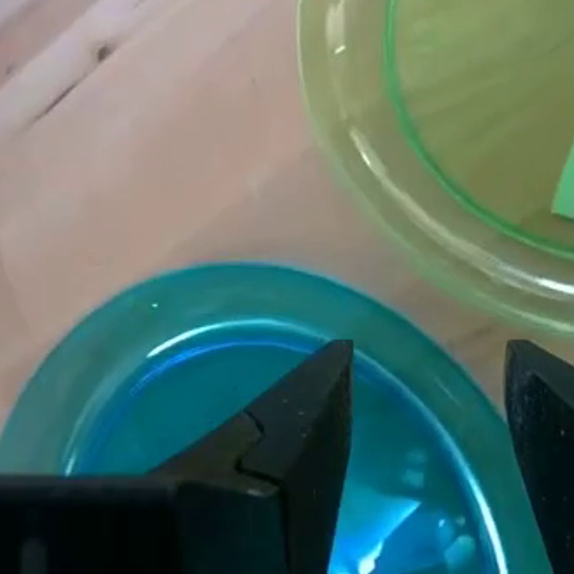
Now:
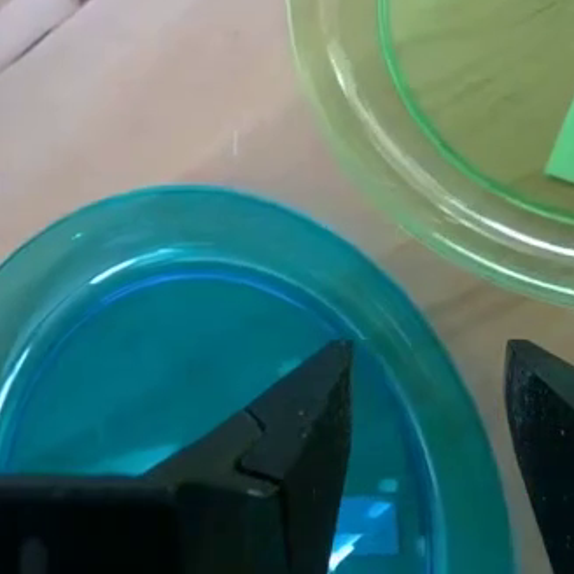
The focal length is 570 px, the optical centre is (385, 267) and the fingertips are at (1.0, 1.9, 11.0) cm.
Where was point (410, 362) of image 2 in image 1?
[439, 393]
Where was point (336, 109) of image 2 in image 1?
[349, 159]
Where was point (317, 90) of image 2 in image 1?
[330, 140]
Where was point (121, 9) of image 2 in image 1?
[140, 64]
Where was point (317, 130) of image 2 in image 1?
[332, 176]
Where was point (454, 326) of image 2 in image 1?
[474, 357]
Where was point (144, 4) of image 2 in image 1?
[161, 59]
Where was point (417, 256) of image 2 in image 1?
[430, 295]
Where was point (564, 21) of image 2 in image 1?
[564, 63]
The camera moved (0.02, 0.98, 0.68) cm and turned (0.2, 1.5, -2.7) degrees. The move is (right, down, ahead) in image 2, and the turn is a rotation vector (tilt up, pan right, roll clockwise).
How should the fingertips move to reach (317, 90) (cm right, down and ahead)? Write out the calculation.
In image 1: (330, 140)
Lens distortion: small
Corrected for the turn = (330, 140) rotated by (-0.2, -1.5, 2.7) degrees = (321, 139)
Parallax in y = 139 - 90 = 49 px
Pixels from centre = 139 - 267 = -128 px
Depth = (focal length × move down - pixels from centre × move ahead) / parallax = (570 × 0.98 - (-128) × 0.68) / 49 = (558.6 - (-87.04)) / 49 = 645.64 / 49 = 13.2 cm
Right of the camera = (x - centre x) × depth / focal length = (317 - 385) × 13.2 / 570 = -1.6 cm
Down from the camera = (y - centre y) × depth / focal length = (90 - 267) × 13.2 / 570 = -4.1 cm
From the fingertips = (right, down, depth) - fingertips = (-1.6, -4.1, 13.2) - (1.0, 1.9, 11.0) = (-2.6, -6.0, 2.2) cm
Would closing now pinch that exact spot? no
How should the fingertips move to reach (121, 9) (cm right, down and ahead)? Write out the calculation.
In image 1: (140, 64)
Lens distortion: small
Corrected for the turn = (140, 64) rotated by (-0.2, -1.5, 2.7) degrees = (132, 52)
Parallax in y = 52 - 9 = 43 px
Pixels from centre = 52 - 267 = -215 px
Depth = (focal length × move down - pixels from centre × move ahead) / parallax = (570 × 0.98 - (-215) × 0.68) / 43 = (558.6 - (-146.2)) / 43 = 704.8 / 43 = 16.4 cm
Right of the camera = (x - centre x) × depth / focal length = (121 - 385) × 16.4 / 570 = -7.6 cm
Down from the camera = (y - centre y) × depth / focal length = (9 - 267) × 16.4 / 570 = -7.4 cm
From the fingertips = (right, down, depth) - fingertips = (-7.6, -7.4, 16.4) - (1.0, 1.9, 11.0) = (-8.6, -9.3, 5.4) cm
Would closing now pinch that exact spot? no
